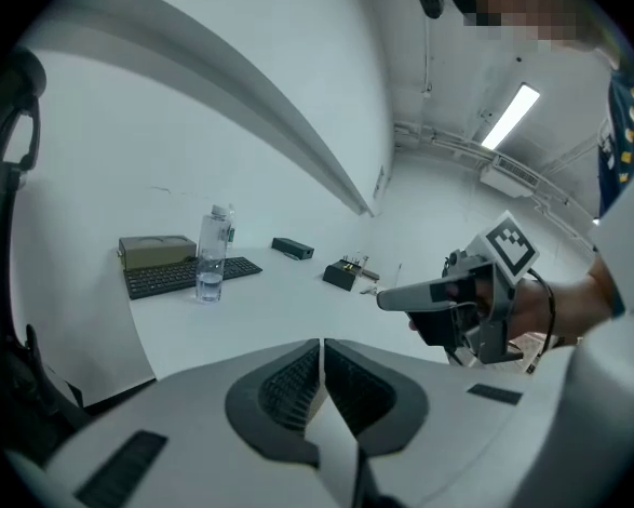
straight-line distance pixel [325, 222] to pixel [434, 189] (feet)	8.5
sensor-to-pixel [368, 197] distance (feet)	7.3
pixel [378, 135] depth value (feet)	5.5
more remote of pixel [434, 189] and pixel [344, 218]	pixel [434, 189]
